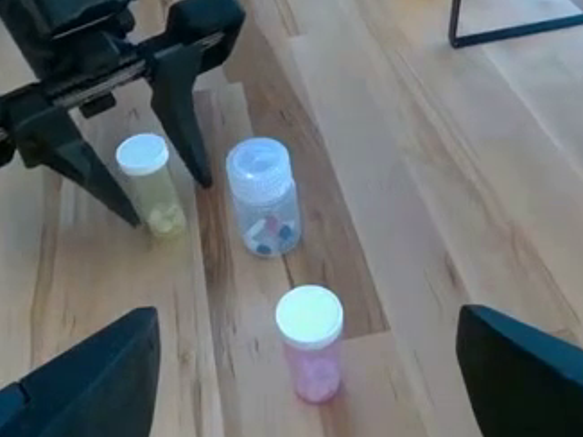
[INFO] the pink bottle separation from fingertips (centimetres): 12.0
